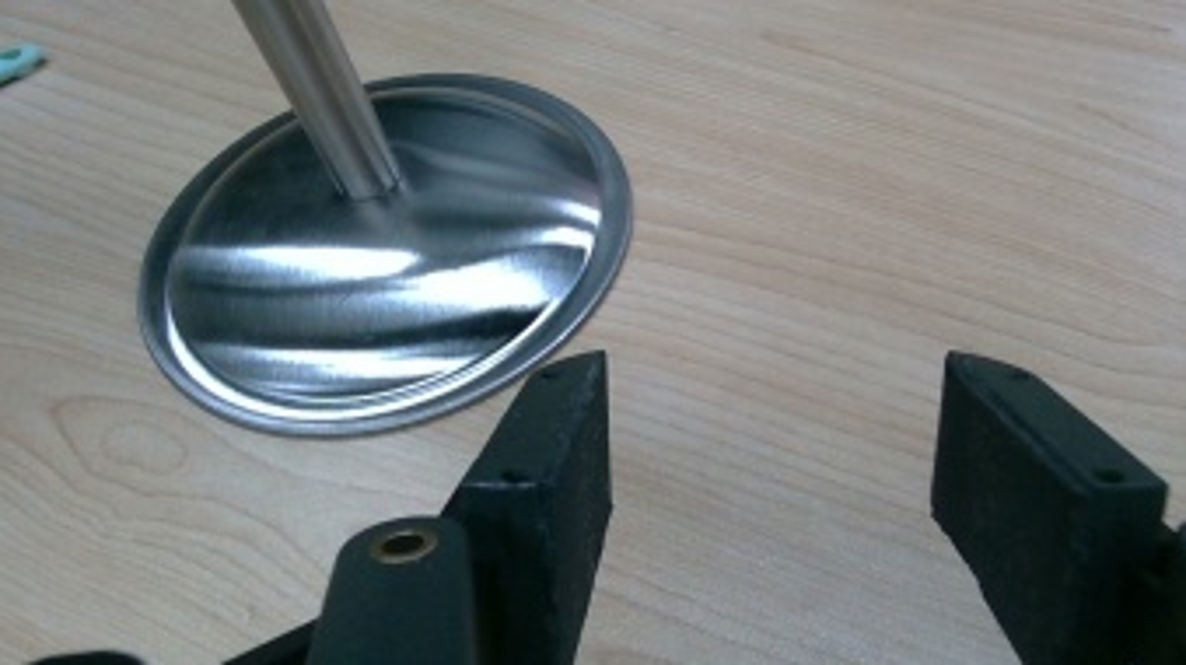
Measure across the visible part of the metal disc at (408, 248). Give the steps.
Real size ≈ 14.3 cm
Opposite edges: (149, 338), (625, 173)
Size in pixels = √((625 − 149)² + (338 − 173)²) = 504 px
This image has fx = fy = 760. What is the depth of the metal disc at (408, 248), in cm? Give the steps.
Distance from the camera = focal length × real size ÷ size in pixels = 760 × 14.3 ÷ 504 = 21.6 cm
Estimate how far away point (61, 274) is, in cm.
22.9
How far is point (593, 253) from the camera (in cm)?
22.2
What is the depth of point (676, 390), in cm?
20.0
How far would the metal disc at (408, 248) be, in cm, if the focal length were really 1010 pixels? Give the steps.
Distance from the camera = focal length × real size ÷ size in pixels = 1010 × 14.3 ÷ 504 = 28.7 cm
